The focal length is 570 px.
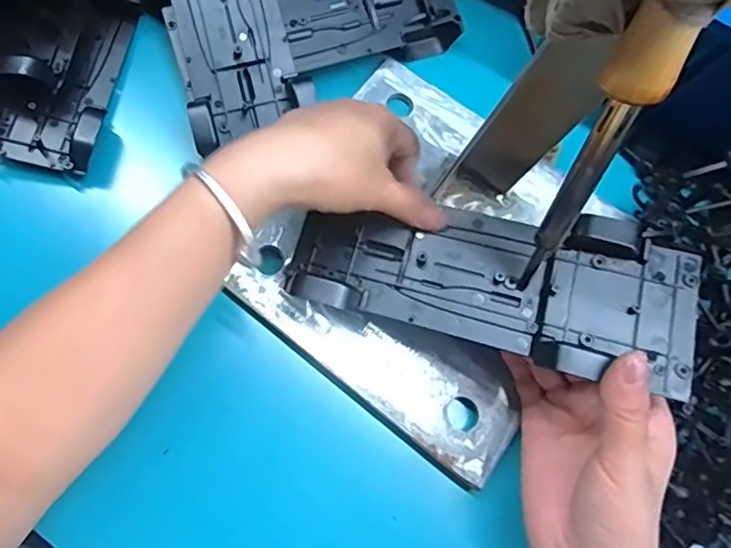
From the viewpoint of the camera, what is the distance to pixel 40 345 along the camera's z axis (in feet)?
0.803

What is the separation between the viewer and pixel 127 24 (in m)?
0.360

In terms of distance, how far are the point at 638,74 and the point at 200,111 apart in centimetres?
23.3

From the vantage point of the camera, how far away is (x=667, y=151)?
407 mm

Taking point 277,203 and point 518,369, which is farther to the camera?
point 518,369

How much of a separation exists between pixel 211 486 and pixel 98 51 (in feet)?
0.949

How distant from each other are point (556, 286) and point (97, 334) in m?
0.220

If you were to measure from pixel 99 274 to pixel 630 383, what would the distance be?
0.770 ft

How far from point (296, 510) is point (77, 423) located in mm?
162

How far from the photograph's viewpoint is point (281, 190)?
24.8 cm

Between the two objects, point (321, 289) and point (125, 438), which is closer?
point (321, 289)

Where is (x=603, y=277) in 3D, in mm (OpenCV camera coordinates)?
(113, 0, 302)

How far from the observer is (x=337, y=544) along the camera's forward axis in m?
0.361

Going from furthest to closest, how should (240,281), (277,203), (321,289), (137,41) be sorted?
(137,41), (240,281), (321,289), (277,203)

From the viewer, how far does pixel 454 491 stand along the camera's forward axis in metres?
0.364

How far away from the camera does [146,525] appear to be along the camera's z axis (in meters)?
0.337

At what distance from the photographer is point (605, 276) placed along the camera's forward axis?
11.87 inches

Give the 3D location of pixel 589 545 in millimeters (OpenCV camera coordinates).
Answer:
(93, 114, 277)

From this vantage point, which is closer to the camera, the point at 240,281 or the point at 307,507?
the point at 240,281

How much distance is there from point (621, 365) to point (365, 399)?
128mm

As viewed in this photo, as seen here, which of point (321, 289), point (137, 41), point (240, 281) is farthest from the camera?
point (137, 41)

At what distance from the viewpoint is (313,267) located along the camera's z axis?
318mm

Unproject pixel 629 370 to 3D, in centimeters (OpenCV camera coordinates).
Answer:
(10.8, 3.9, 26.5)
